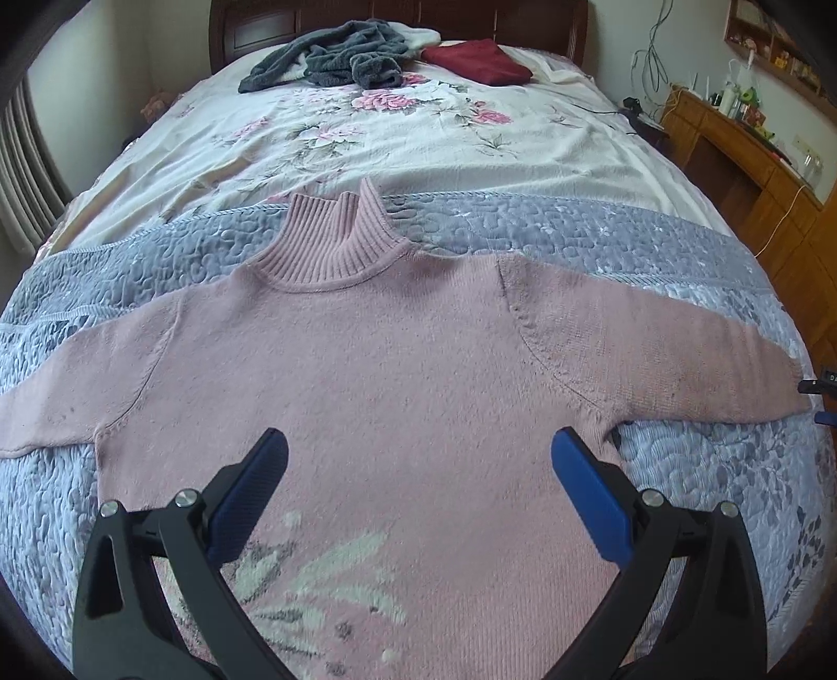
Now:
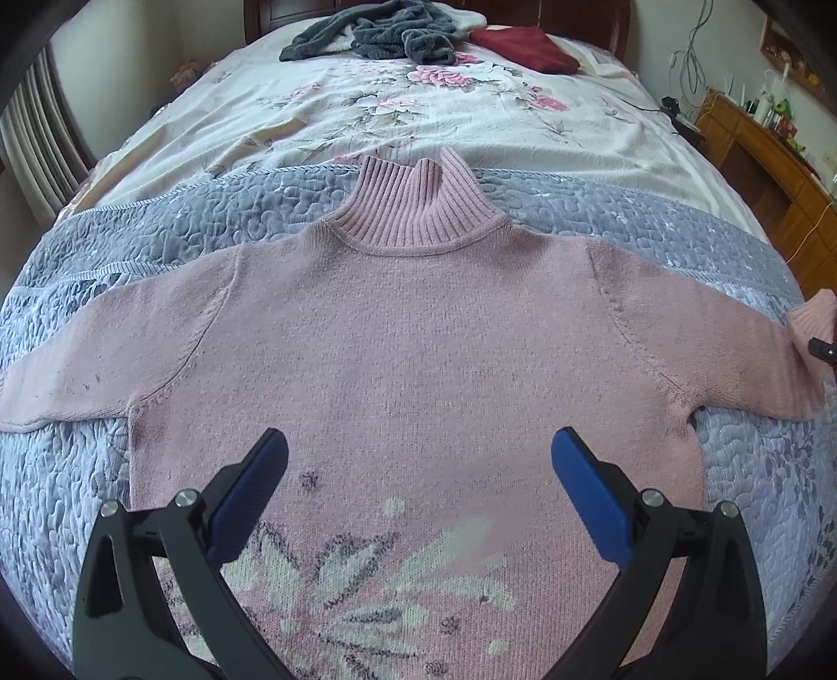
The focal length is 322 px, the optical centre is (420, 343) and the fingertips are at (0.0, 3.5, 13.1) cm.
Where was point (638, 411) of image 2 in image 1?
[543, 431]
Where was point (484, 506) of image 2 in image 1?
[372, 523]
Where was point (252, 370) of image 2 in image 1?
[190, 401]
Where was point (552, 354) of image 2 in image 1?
[449, 377]
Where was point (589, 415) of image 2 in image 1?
[484, 437]
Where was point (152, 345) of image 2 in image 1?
[114, 380]
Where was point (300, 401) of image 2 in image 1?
[224, 427]
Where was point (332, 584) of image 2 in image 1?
[245, 584]
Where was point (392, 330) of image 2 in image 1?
[301, 362]
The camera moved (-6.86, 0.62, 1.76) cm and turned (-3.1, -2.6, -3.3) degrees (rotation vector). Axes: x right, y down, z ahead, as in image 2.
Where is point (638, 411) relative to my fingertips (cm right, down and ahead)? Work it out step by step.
Match in image 1: (543, 431)
Lens distortion: too large to triangulate
Depth: about 19.8 cm
Right of the camera: about 16.5 cm
Down from the camera: about 5.1 cm
From the fingertips = (right, down, depth) - fingertips = (16.5, 5.1, 19.8) - (0.0, 3.5, 13.1) = (16.5, 1.6, 6.7) cm
Between the fingers? no
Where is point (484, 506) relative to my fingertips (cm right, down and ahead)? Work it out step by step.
Match in image 1: (372, 523)
Lens distortion: too large to triangulate
Depth: about 17.7 cm
Right of the camera: about 4.0 cm
Down from the camera: about 10.0 cm
From the fingertips = (right, down, depth) - fingertips = (4.0, 10.0, 17.7) - (0.0, 3.5, 13.1) = (4.0, 6.5, 4.6) cm
Between the fingers? no
